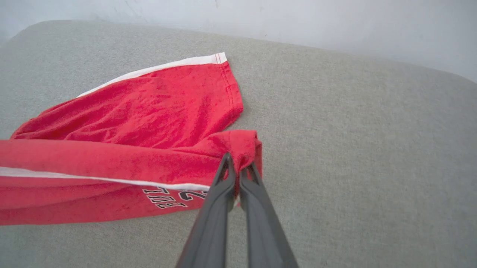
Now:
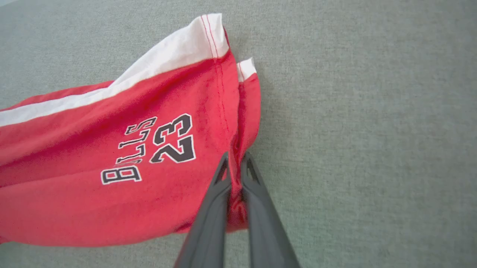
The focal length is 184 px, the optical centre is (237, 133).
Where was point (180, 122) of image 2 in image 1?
hidden
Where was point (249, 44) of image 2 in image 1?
[258, 114]
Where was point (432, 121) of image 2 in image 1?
[362, 185]
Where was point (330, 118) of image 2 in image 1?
[302, 172]
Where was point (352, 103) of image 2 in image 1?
[316, 165]
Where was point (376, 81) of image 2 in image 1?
[332, 154]
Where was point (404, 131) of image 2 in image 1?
[344, 188]
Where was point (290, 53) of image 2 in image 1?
[284, 126]
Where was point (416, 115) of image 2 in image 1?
[353, 179]
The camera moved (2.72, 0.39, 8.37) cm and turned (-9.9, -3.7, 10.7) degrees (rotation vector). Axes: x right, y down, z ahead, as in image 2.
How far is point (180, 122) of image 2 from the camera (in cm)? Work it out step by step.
Match in image 1: hidden, so can't triangulate
Depth by eye ≈ 14.2 cm
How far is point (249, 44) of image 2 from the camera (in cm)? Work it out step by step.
Match in image 1: (258, 114)
Lens distortion: small
With the camera's turn undone = (258, 114) rotated by (9.9, 3.7, -10.7) degrees = (264, 76)
Shift in y = 76 − 44 = 32 px
Pixels from centre = 76 − 133 = -57 px
Depth = (focal length × move down − pixels from centre × move ahead) / shift = (184 × 0.39 − (-57) × 8.37) / 32 = (71.76 − (-477.09)) / 32 = 548.85 / 32 = 17.2 cm
